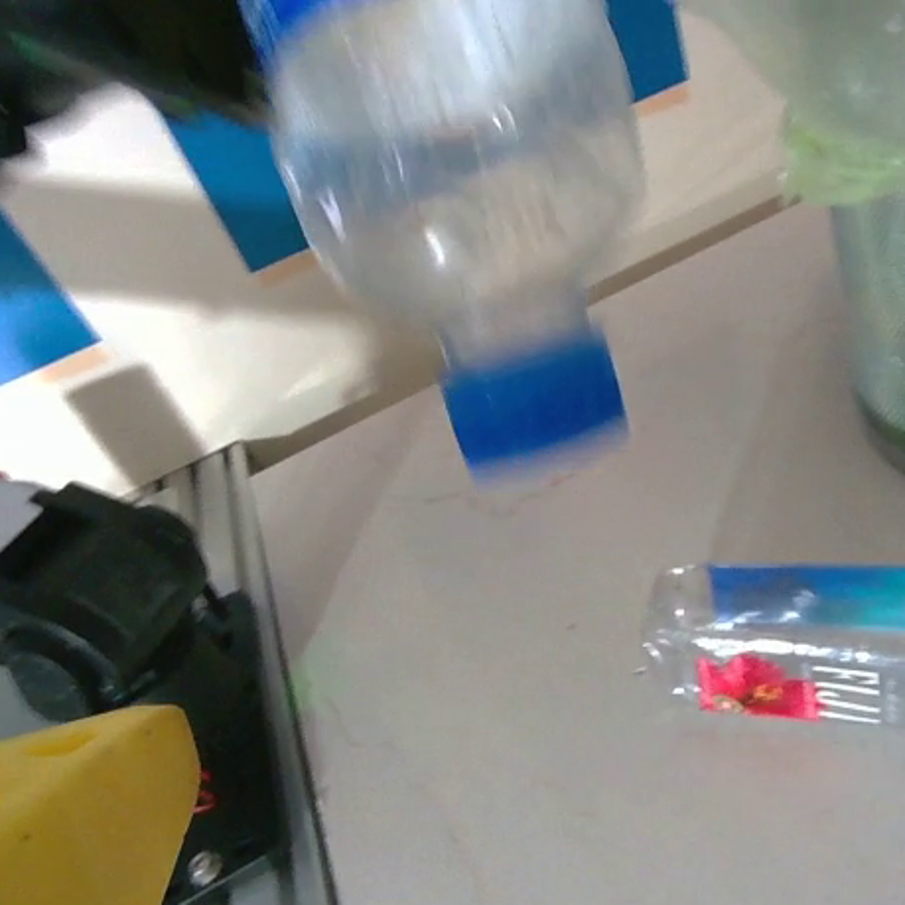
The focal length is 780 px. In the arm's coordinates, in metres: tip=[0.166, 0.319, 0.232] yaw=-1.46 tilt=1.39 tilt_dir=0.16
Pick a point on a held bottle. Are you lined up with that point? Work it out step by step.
Held bottle: pixel (458, 198)
Spot straight below the gripper: below the picture
Error right in the picture ≈ -0.005 m
Error up in the picture ≈ 0.062 m
Picture right, in the arm's axes = (cos(yaw), sin(yaw)) = (cos(-1.46), sin(-1.46)) = (0.111, -0.994)
Picture up, in the arm's axes = (-sin(yaw), cos(yaw)) = (0.994, 0.111)
Move = error right · picture right + error up · picture up = -0.005 · (0.111, -0.994) + 0.062 · (0.994, 0.111) = (0.061, 0.012) m
New position = tip + move = (0.166, 0.319) + (0.061, 0.012) = (0.227, 0.331) m
Length of the move = √(0.061² + 0.012²) = 0.062 m
Lined up (within 0.02 m)? 0.062 ≥ 0.02, so no
